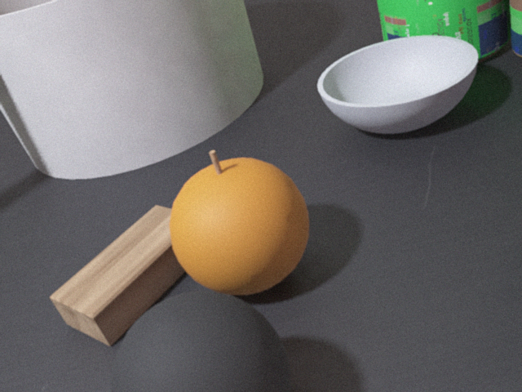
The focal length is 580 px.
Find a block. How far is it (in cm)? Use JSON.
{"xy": [121, 279], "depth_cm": 25.8}
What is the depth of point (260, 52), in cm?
50.7
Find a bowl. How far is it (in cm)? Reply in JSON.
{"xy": [399, 82], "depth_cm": 36.8}
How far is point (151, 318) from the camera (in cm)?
17.5
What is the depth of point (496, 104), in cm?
33.0
